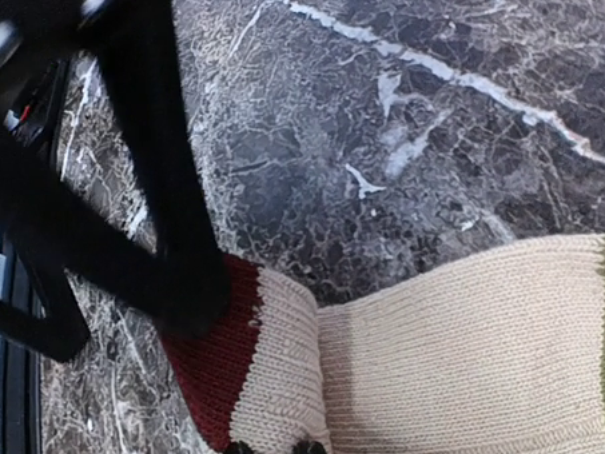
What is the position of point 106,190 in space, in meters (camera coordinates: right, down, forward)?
(-0.104, -0.020, 0.228)

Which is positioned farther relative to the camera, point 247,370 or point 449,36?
point 449,36

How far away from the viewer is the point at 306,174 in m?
0.151

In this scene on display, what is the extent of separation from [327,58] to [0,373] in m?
0.244

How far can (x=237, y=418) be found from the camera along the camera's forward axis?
0.283 feet

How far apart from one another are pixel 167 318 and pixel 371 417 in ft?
0.176

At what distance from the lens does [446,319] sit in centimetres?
9.9

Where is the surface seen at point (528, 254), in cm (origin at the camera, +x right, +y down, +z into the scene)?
(4.9, 0.6, 9.1)

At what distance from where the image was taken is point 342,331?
11.4 centimetres

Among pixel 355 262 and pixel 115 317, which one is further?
pixel 115 317

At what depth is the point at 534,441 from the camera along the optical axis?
0.258 ft

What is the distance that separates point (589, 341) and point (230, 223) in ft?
0.395

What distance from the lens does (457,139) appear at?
0.411 feet

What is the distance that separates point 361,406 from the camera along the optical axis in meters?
0.103

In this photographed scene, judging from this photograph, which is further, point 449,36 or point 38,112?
point 38,112

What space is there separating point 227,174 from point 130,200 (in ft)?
0.209

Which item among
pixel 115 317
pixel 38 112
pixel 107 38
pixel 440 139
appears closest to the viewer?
pixel 107 38

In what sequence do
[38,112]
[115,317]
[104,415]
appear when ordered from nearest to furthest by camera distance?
[104,415]
[115,317]
[38,112]

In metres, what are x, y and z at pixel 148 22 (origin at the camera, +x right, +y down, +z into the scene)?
(-0.027, -0.037, 0.074)

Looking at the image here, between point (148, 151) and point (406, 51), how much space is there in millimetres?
107

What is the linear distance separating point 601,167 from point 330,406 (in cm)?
9.0

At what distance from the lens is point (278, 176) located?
0.519 ft

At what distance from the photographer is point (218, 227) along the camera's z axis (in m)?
0.164
